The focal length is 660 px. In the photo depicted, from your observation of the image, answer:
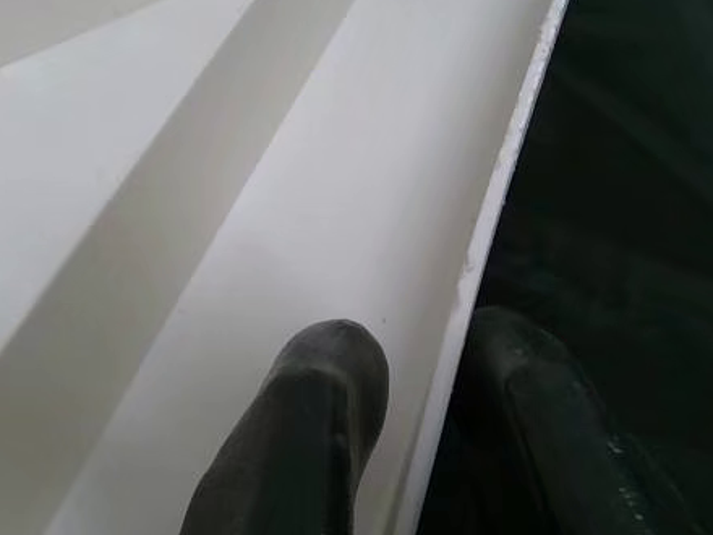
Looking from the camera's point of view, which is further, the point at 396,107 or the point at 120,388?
the point at 396,107

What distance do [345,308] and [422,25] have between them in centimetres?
10.3

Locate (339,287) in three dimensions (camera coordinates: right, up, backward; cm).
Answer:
(-0.4, -0.5, -15.0)

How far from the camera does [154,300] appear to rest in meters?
0.145

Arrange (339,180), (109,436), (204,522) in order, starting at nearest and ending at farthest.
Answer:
1. (204,522)
2. (109,436)
3. (339,180)

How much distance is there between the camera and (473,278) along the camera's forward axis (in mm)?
88

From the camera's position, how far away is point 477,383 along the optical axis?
3.02 inches

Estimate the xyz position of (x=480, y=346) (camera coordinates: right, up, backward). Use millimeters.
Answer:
(15, -10, -79)

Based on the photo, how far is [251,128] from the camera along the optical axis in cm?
17.2

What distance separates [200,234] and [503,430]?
0.106 meters

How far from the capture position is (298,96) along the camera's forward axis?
19.0 centimetres

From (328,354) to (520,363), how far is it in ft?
0.073

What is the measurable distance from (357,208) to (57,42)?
125 mm

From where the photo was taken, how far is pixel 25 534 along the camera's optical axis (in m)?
0.114

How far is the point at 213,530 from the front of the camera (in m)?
0.060

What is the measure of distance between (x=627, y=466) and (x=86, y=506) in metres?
0.100

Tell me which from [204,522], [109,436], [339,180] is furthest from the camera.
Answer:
[339,180]

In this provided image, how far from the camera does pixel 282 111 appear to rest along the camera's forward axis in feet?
0.603

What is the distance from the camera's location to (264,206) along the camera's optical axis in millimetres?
167

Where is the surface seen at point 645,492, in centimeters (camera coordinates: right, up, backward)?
(2.6, -2.0, -5.9)

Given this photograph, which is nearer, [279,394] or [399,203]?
[279,394]

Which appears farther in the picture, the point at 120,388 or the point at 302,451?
the point at 120,388
